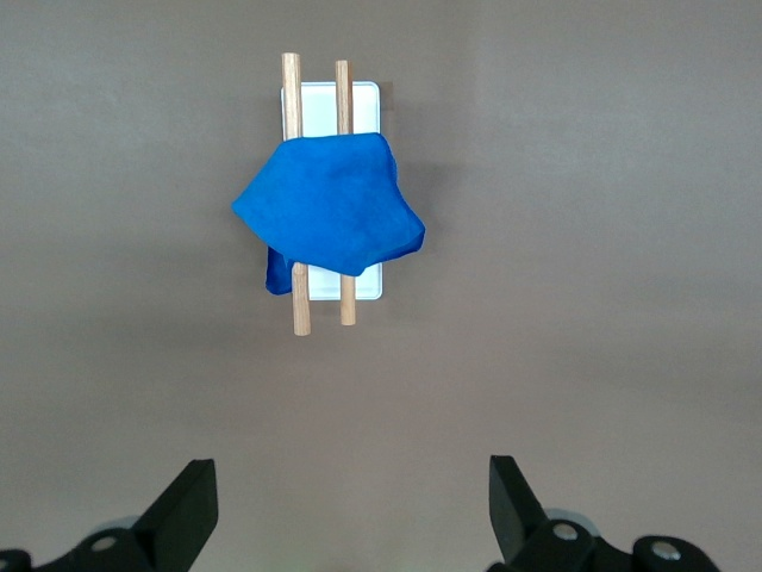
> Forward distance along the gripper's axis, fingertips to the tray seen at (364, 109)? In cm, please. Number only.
35.1
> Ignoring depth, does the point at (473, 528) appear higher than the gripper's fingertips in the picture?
No.
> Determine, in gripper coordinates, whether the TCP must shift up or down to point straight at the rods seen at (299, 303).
up
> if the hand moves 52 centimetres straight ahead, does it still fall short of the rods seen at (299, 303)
No.
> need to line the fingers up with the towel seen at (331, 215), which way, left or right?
left
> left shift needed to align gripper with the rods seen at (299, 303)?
Yes.
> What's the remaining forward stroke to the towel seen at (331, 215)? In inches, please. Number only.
9.5
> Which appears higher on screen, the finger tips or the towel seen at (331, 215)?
The towel seen at (331, 215).
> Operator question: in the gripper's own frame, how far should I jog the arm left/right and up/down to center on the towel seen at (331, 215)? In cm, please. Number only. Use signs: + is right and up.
-3.6, 10.7
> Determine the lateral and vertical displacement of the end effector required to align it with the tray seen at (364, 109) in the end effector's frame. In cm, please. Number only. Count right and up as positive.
-1.2, 22.8
